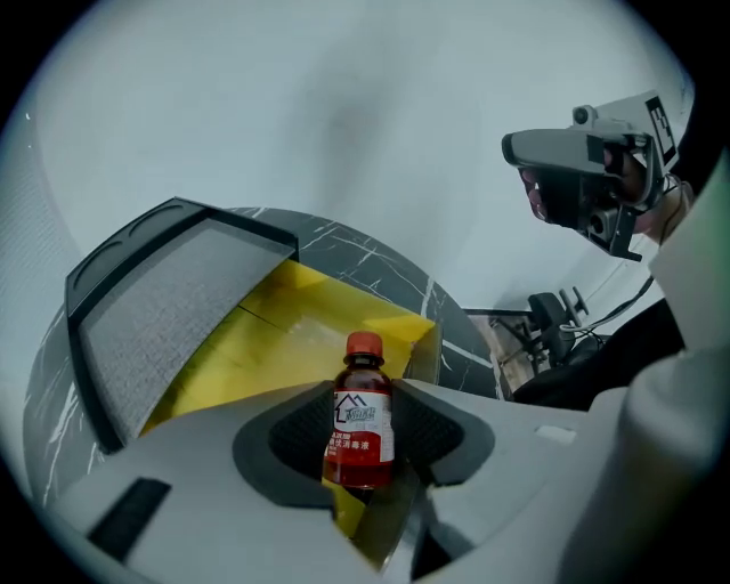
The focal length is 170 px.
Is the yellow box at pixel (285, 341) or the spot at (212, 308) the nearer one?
the spot at (212, 308)
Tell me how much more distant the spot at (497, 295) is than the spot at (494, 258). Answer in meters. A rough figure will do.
~0.29 m
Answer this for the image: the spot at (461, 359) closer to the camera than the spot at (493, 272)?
yep
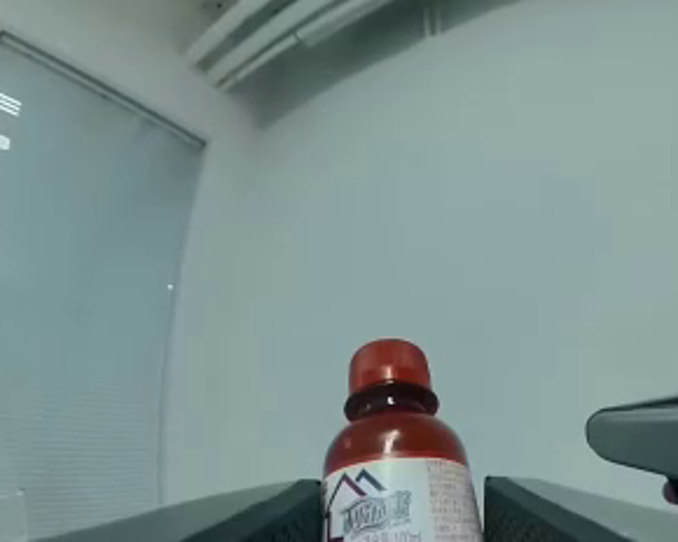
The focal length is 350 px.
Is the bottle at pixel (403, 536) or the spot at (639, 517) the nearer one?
the spot at (639, 517)
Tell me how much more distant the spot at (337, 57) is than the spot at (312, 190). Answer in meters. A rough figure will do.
~0.24 m
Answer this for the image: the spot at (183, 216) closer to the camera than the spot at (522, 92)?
nope
